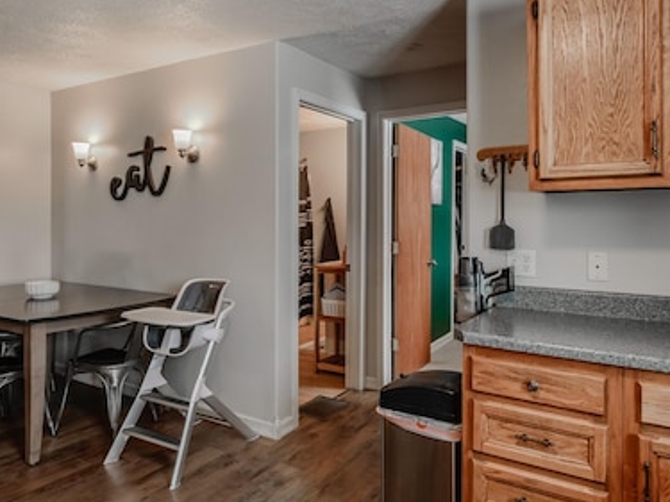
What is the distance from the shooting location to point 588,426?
1726 millimetres

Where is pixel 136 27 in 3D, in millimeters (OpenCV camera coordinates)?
(-1123, -1261, 3035)

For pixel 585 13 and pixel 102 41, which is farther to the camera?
pixel 102 41

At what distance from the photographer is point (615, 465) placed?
1.70 metres

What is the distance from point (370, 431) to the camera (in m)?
3.50

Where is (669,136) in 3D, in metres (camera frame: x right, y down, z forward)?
(1.07, -0.37, 1.88)

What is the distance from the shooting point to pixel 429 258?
4.75 metres

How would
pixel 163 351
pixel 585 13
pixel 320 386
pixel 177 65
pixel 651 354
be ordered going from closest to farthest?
pixel 651 354 < pixel 585 13 < pixel 163 351 < pixel 177 65 < pixel 320 386

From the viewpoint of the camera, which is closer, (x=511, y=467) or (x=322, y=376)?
(x=511, y=467)

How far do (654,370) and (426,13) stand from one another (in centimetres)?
211

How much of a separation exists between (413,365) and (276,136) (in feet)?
7.37

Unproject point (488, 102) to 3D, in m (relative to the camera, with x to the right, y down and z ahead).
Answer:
(0.67, -0.66, 2.51)

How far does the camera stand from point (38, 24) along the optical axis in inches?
118

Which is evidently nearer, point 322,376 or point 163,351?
point 163,351

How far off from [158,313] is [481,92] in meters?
1.97

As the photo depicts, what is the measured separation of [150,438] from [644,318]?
92.1 inches

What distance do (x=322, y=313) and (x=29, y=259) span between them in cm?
250

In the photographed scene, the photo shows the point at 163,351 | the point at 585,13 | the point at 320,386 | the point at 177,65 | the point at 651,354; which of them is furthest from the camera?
the point at 320,386

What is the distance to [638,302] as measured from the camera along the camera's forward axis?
219 centimetres

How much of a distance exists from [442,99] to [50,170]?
129 inches

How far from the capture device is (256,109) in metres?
3.35

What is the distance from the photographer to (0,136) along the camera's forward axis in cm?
424

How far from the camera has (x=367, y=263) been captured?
4.22 meters
